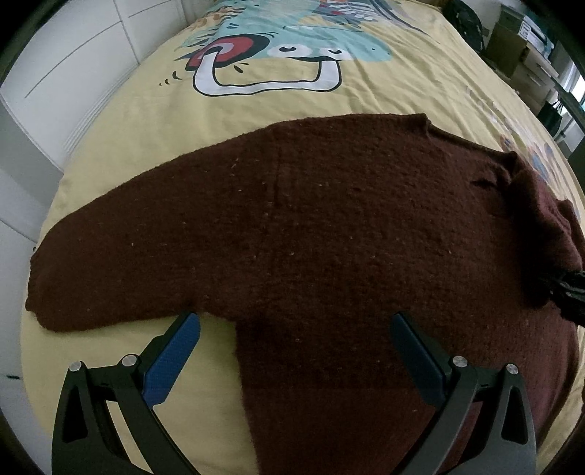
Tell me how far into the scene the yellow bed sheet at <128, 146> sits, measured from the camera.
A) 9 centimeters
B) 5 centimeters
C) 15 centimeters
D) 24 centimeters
D) 24 centimeters
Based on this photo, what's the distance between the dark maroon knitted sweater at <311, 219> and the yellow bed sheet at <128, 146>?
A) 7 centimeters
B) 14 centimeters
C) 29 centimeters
C) 29 centimeters
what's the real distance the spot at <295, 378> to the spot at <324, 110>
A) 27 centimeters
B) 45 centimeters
A) 27 centimeters
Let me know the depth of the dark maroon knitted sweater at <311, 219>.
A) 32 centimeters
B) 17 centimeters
B) 17 centimeters
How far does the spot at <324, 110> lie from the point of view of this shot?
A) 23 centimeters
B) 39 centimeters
A) 23 centimeters
